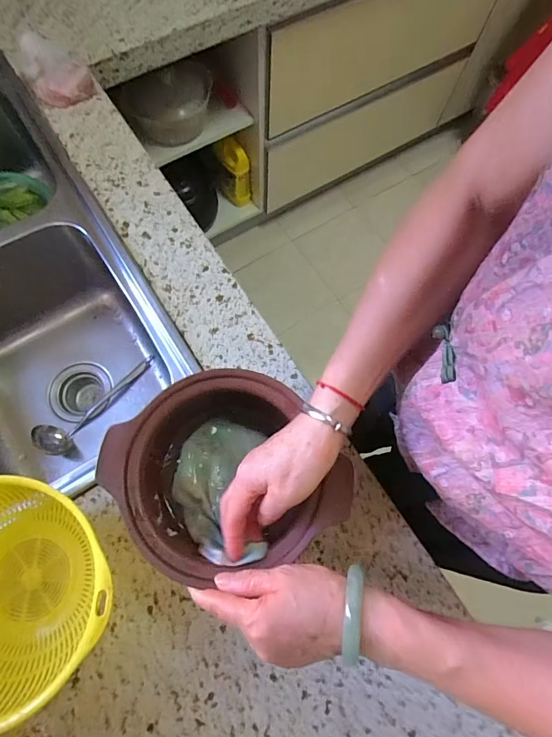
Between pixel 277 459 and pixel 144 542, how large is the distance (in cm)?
15.2

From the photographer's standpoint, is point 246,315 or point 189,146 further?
point 189,146

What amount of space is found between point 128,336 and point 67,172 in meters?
0.282

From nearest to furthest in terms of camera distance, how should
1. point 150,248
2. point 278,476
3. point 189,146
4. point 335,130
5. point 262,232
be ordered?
point 278,476 → point 150,248 → point 189,146 → point 335,130 → point 262,232

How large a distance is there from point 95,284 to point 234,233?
0.822 metres

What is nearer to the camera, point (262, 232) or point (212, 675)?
point (212, 675)

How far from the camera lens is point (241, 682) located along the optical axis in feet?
1.405

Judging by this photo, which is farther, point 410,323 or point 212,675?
point 212,675

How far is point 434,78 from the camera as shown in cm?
129.8

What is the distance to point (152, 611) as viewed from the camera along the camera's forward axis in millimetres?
445

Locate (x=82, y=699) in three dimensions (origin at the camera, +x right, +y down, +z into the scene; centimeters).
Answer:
(-20.4, 34.9, 41.7)

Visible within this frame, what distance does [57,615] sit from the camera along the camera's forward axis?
16.99 inches

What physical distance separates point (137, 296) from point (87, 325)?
0.272m

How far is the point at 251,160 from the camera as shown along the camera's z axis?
1226 mm

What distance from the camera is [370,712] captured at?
16.75 inches

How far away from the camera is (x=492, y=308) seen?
0.729 ft

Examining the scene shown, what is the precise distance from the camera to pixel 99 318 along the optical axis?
2.531 feet

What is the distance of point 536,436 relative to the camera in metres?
0.211

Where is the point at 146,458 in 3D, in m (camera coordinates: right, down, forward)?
(-0.124, 0.086, 0.379)

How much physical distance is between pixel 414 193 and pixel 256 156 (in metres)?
0.721

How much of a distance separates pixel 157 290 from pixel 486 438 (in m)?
0.460

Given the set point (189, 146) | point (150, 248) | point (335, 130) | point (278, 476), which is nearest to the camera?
point (278, 476)

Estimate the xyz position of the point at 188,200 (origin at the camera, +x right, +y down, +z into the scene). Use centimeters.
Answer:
(-28.5, -54.4, 128.8)
